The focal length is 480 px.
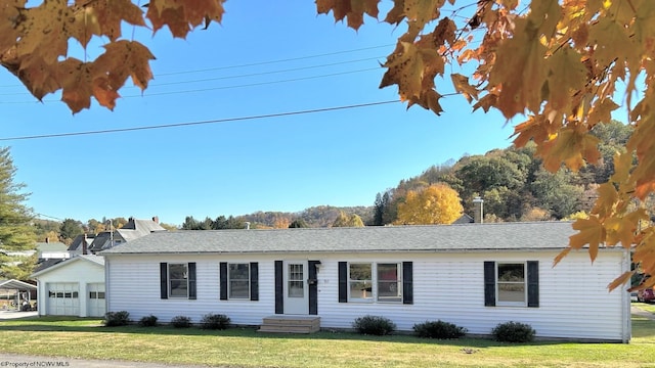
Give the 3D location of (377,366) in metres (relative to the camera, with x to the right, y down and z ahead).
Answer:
(1.13, 4.17, 10.93)

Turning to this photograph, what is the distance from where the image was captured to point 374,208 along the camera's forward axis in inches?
3034

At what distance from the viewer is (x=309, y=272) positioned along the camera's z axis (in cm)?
1748

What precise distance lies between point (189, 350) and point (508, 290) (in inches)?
403

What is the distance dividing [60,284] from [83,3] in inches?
1092

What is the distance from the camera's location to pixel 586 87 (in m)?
2.20

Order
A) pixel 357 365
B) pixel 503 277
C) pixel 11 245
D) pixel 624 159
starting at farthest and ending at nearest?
pixel 11 245 > pixel 503 277 > pixel 357 365 > pixel 624 159

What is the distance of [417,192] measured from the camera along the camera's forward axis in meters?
63.5

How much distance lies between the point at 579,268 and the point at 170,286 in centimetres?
1472

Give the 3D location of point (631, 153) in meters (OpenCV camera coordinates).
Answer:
(1.00, -0.10, 1.57)

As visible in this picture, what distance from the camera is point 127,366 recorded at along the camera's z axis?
1152 centimetres

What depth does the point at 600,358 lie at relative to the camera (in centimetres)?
1182

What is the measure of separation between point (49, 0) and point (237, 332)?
16.8 metres

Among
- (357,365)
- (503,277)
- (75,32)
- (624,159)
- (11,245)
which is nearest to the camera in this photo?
(75,32)

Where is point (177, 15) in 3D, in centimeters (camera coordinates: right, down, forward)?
(-40, -44, 126)

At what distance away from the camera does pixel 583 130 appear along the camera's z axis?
6.19 ft

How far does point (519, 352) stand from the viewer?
12781mm

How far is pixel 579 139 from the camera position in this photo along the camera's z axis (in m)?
1.84

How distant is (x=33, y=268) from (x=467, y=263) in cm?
3079

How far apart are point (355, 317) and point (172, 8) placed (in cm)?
1629

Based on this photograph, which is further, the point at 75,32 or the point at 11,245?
the point at 11,245

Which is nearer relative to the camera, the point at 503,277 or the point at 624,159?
the point at 624,159

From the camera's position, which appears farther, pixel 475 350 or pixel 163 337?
pixel 163 337
